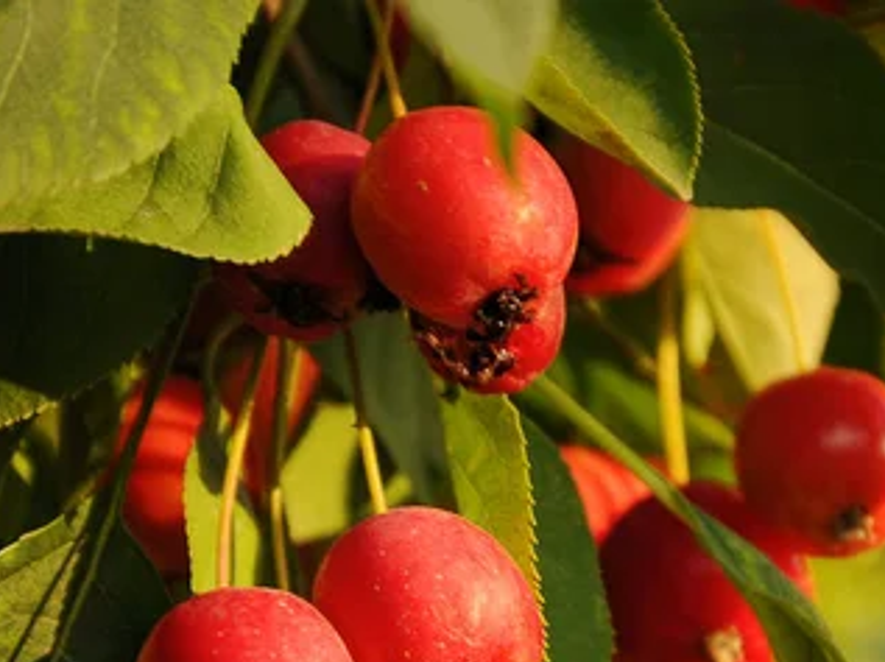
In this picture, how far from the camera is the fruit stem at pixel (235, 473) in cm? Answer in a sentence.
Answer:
From where the picture was taken, the fruit stem at pixel (235, 473) is about 35.3 centimeters away.
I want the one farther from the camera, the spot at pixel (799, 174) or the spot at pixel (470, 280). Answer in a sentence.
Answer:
Between the spot at pixel (799, 174) and the spot at pixel (470, 280), the one lying at greater depth is the spot at pixel (799, 174).
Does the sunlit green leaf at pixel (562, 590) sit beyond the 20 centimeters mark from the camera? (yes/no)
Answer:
yes
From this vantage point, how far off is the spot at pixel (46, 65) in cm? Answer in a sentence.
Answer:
From the lens, the spot at pixel (46, 65) is about 30.1 centimeters away.
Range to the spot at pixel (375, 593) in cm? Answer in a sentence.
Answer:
Seen from the camera, the spot at pixel (375, 593) lies at a depth of 33.4 centimeters.
